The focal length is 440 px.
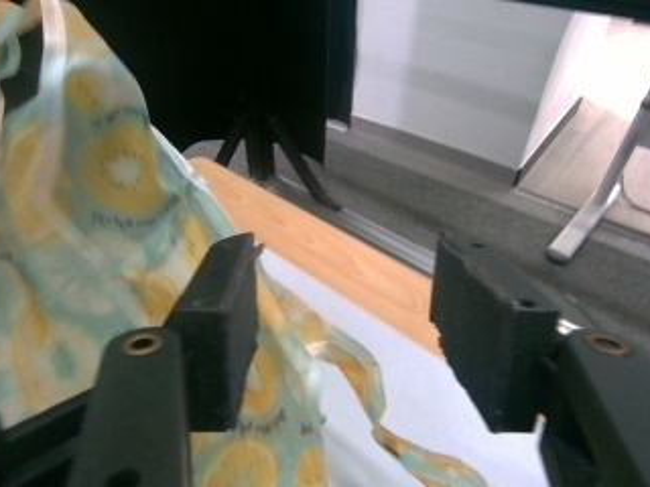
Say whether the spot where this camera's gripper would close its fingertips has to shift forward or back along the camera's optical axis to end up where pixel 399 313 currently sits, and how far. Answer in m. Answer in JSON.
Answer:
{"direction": "forward", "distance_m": 0.373}

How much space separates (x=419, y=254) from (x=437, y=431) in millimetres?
1101

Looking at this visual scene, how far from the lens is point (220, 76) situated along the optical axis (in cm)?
144.6

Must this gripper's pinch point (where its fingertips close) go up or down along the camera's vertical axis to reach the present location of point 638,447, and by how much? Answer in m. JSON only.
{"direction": "down", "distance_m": 0.017}

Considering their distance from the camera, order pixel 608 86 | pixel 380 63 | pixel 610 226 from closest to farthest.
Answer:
1. pixel 610 226
2. pixel 380 63
3. pixel 608 86

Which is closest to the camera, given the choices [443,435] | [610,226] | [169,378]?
[169,378]

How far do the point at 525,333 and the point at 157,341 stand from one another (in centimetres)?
5.9

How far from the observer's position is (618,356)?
2.63 inches

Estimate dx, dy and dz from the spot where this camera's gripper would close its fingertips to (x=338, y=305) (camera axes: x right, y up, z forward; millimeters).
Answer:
(9, -58, 351)

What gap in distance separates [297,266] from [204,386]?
46.1cm

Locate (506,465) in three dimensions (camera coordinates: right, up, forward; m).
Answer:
(0.144, -0.176, 0.355)

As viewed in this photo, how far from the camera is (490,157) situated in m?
1.714

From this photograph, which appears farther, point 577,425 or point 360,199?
point 360,199

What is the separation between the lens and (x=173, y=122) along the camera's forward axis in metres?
1.384

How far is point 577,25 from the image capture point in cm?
142.8

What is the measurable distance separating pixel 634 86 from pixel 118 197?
2624 millimetres

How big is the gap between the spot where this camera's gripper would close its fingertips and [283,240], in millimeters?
461

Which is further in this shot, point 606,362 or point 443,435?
point 443,435

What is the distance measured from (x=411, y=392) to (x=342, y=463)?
0.287 feet

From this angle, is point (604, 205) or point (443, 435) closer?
point (443, 435)

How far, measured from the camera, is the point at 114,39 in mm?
1110

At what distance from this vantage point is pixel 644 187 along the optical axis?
1.700m

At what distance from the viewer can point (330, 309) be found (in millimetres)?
459

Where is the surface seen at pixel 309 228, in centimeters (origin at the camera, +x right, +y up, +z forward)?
(-2.1, 2.0, 58.9)

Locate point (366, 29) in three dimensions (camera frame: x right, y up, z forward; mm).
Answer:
(162, 843, 1738)

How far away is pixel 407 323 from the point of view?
0.475m

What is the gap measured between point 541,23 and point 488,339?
62.18 inches
